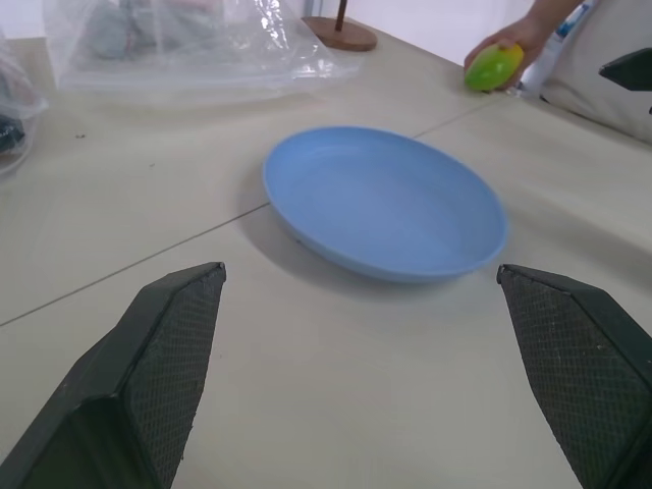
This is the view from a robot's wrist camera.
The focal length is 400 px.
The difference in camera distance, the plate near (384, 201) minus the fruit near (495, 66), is -10.4 in.
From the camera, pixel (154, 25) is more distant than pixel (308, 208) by 5.8 in.
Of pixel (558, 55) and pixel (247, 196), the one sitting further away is pixel (558, 55).
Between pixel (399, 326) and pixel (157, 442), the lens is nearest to pixel (157, 442).
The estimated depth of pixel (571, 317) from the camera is 2.9 in.
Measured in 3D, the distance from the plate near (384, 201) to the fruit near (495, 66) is 15.9 in.
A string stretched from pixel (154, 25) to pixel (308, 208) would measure 12.6 in.
